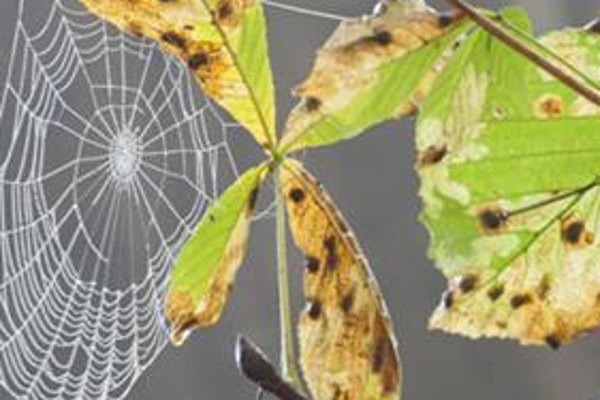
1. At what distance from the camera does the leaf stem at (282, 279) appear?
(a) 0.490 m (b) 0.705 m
(b)
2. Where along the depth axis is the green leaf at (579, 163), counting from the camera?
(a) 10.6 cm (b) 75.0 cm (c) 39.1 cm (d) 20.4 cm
(b)
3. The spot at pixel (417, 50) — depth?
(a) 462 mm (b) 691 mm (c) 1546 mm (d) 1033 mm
(b)
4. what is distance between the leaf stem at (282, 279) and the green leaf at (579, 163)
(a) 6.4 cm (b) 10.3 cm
(b)
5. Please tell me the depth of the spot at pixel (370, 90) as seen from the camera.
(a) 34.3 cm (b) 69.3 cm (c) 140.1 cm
(b)
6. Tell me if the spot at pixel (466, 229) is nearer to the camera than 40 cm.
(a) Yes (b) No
(b)
